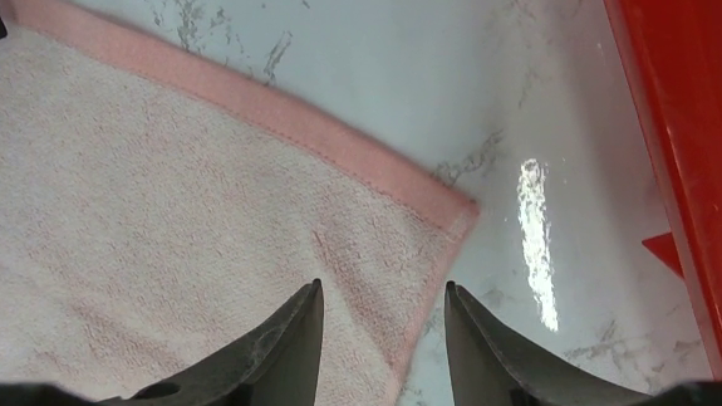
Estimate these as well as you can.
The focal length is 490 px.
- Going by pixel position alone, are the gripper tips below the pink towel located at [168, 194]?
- Yes.
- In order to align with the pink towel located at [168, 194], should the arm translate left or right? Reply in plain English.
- Aligning the TCP with the pink towel requires a shift to the left.
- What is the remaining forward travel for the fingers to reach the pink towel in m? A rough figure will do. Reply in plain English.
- The axial distance from the jaws to the pink towel is 0.07 m.
